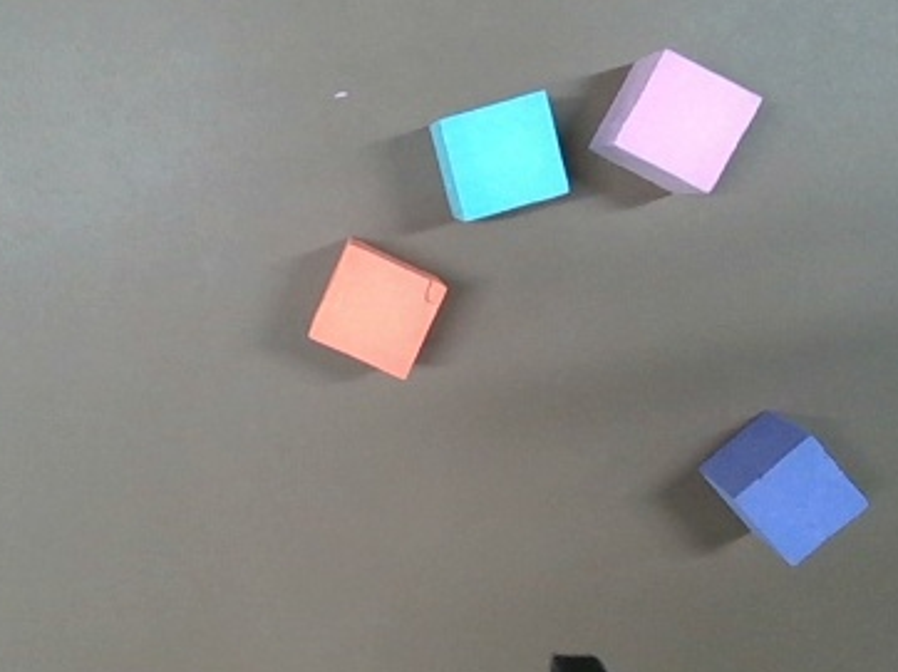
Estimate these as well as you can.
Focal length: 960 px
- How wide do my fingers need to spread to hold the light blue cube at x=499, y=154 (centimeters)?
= 6.5
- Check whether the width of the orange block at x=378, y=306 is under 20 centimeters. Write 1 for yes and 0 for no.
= 1
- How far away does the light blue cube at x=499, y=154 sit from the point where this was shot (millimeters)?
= 540
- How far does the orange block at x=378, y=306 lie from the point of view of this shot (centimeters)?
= 55.4
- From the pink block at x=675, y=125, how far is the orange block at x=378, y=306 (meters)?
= 0.194
